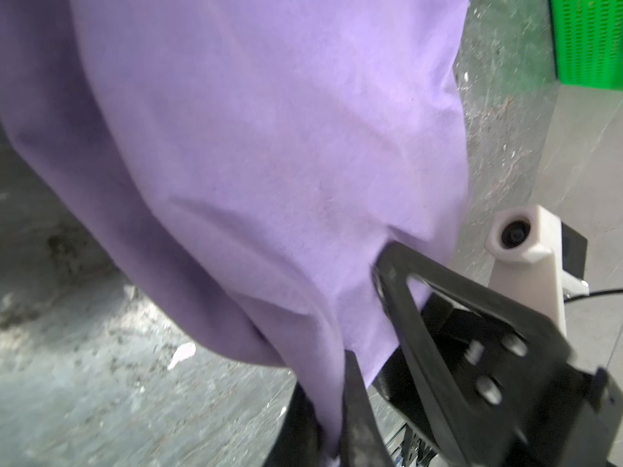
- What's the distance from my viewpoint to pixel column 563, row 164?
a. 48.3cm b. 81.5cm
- a
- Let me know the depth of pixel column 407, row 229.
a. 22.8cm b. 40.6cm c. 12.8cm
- c
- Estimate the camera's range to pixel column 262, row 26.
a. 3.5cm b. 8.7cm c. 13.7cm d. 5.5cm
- b
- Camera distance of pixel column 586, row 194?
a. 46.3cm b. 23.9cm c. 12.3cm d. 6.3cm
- a
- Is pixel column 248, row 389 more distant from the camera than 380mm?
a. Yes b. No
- b
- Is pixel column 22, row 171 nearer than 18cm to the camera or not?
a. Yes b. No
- a
